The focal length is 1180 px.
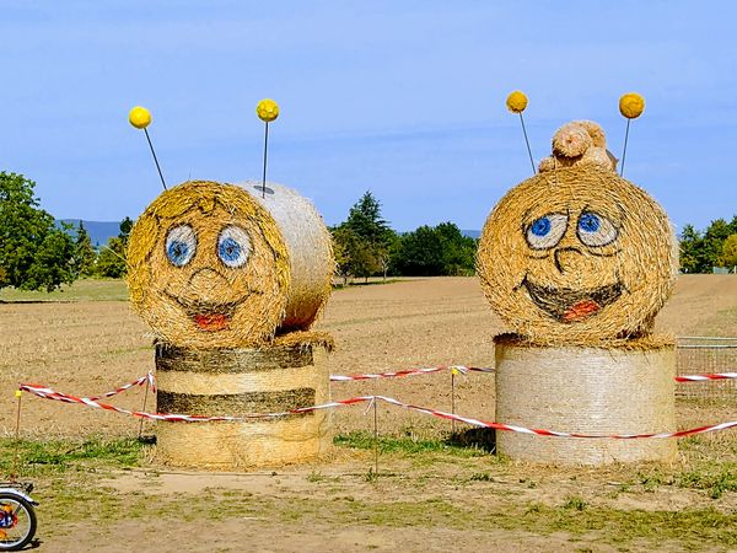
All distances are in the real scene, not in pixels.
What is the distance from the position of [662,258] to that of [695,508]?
2702mm

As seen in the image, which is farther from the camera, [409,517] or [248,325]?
[248,325]

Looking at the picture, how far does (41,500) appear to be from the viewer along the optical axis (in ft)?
32.9

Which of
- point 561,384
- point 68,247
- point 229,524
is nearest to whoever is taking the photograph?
point 229,524

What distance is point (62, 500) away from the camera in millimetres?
10008

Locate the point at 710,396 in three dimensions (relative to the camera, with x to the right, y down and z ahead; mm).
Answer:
(4735, 1658, 16328)

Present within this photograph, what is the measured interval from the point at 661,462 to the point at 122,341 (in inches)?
779

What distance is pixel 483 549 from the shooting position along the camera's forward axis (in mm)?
8164

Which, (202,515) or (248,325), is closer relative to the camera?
(202,515)

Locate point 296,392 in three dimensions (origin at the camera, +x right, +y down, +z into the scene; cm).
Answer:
(-71, 115, 1171)

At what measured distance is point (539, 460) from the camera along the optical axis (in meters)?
11.4

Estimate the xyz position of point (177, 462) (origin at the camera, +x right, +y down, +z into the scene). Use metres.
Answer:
(-1.89, 1.84, 11.66)

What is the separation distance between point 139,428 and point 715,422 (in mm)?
7035

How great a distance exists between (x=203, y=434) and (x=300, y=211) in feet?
8.14

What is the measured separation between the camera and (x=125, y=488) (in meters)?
10.6

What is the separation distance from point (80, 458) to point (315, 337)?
108 inches

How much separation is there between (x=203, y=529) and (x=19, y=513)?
1.35 m

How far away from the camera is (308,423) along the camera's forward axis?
1178 cm

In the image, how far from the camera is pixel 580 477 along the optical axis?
35.9 feet

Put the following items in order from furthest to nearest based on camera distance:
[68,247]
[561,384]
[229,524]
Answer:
[68,247]
[561,384]
[229,524]

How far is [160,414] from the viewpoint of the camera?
11.9 metres

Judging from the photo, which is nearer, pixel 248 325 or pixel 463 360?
pixel 248 325

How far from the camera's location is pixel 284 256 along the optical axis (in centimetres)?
1159
